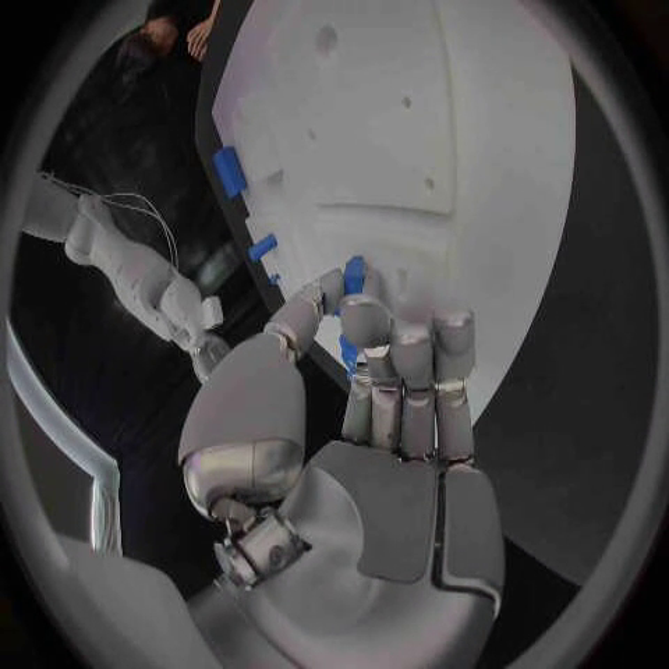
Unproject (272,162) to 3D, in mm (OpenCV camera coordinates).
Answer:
(-63, -135, 149)

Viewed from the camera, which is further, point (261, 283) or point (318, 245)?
point (261, 283)

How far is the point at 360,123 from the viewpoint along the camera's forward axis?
2.88 inches

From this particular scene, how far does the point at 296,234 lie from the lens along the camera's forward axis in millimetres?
194

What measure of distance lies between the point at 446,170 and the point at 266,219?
0.733ft

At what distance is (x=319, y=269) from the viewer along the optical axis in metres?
0.195

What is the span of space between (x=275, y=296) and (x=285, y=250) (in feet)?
0.925

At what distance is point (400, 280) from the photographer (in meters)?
0.115

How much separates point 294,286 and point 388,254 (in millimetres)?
188

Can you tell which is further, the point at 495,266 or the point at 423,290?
the point at 423,290

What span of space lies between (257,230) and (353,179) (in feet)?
0.735

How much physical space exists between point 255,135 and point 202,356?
1.084 feet

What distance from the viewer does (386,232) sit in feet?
0.354

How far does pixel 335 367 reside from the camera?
1.350ft

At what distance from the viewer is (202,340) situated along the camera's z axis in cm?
32.5

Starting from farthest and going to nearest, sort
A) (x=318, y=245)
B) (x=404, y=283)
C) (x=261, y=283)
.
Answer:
(x=261, y=283)
(x=318, y=245)
(x=404, y=283)

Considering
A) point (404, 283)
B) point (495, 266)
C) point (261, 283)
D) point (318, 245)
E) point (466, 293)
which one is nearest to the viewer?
point (495, 266)

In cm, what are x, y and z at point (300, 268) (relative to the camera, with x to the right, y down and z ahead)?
(-4.6, -6.7, 22.7)

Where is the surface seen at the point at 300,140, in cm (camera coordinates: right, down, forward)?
(-2.7, -11.4, 10.8)

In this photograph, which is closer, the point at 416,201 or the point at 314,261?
the point at 416,201

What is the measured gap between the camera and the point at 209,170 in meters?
0.367

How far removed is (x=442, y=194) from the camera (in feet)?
0.221

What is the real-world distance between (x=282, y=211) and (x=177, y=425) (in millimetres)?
1332
